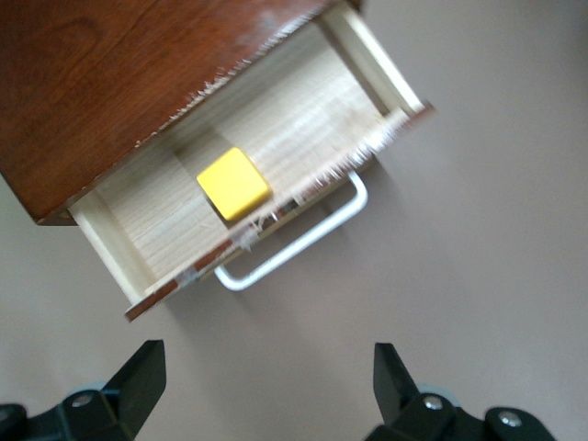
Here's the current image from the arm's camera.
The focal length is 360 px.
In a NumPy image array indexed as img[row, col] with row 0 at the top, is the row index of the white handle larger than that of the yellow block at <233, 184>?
yes
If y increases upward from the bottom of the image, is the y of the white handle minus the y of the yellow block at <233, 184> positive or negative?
negative
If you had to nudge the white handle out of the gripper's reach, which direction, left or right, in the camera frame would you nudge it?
left
